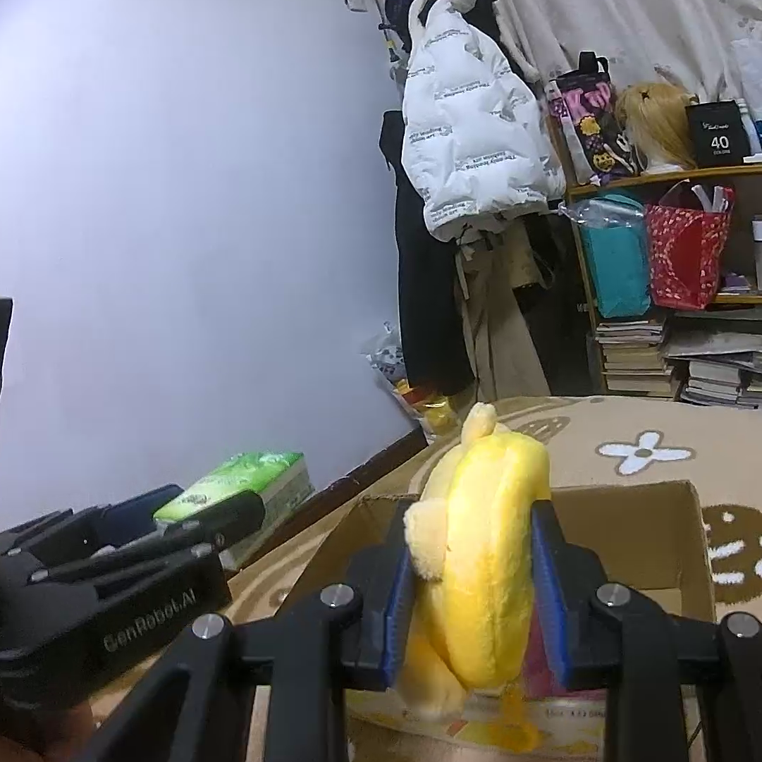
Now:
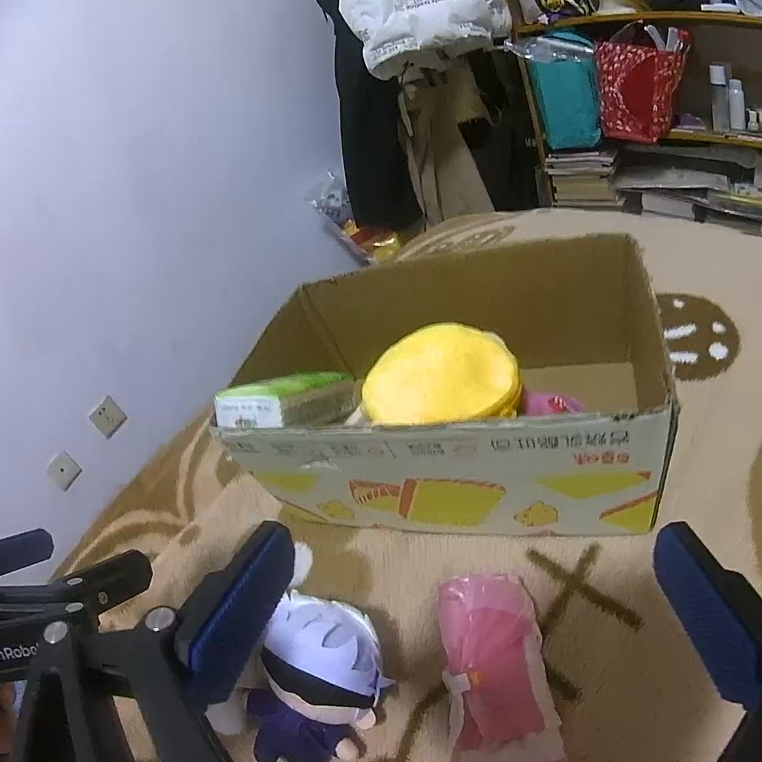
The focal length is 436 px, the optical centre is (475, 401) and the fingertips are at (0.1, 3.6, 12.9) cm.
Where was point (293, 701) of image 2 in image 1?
out of view
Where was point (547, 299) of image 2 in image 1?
[604, 536]
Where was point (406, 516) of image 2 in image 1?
[453, 736]
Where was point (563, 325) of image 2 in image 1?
[617, 557]
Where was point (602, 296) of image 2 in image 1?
[657, 533]
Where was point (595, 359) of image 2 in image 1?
[647, 586]
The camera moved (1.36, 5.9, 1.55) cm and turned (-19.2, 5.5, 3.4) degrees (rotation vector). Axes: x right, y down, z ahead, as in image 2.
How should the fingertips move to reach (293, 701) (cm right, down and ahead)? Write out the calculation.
In image 1: out of view, so can't triangulate
Estimated depth ≈ 16.6 cm
Right of the camera ≈ -9.1 cm
Down from the camera ≈ 15.1 cm
From the fingertips = (right, down, depth) - fingertips = (-9.1, 15.1, 16.6) - (0.1, 3.6, 12.9) = (-9.2, 11.5, 3.7) cm
Between the fingers? no
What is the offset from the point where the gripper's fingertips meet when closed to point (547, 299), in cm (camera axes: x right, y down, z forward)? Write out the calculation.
In image 1: (604, 536)
Lens distortion: too large to triangulate
Estimated depth ≈ 28.4 cm
Right of the camera ≈ 4.8 cm
Down from the camera ≈ -6.8 cm
From the fingertips = (right, down, depth) - fingertips = (4.8, -6.8, 28.4) - (0.1, 3.6, 12.9) = (4.7, -10.4, 15.5) cm
Between the fingers? no
